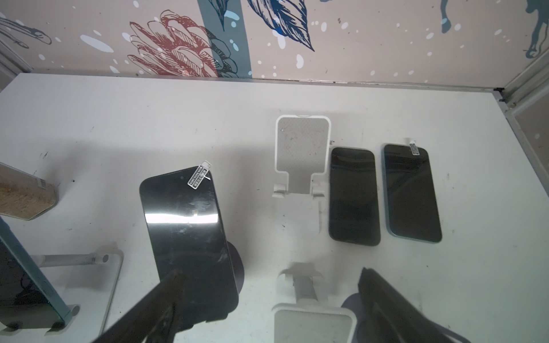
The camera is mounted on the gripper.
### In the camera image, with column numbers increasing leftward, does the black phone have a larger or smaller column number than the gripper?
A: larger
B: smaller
A: larger

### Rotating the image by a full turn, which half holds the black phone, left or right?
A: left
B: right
A: left

